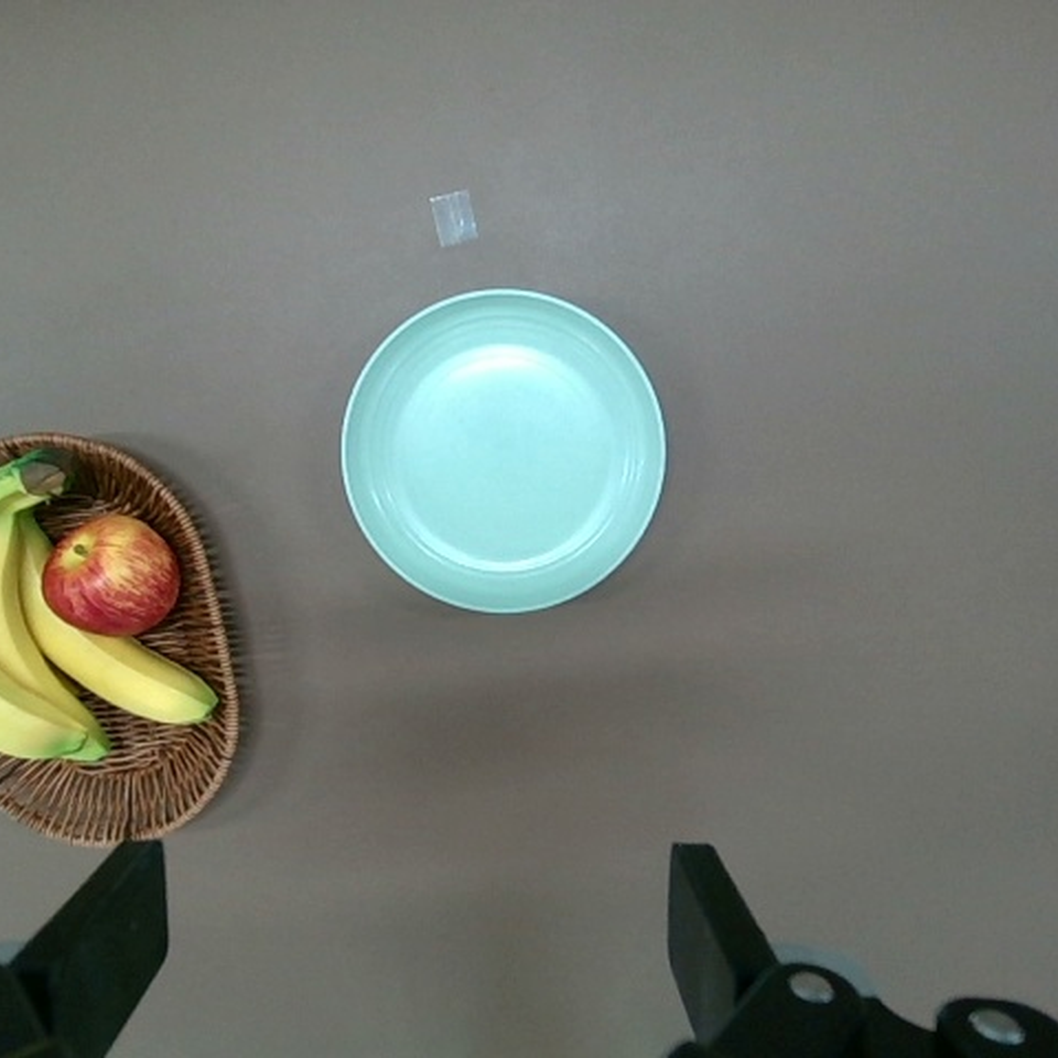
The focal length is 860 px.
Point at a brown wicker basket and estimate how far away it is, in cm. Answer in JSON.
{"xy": [166, 770], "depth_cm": 58.4}
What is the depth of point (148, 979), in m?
0.140
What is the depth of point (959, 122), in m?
0.496
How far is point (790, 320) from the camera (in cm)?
52.1
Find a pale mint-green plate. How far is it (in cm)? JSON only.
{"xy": [503, 419], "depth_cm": 53.8}
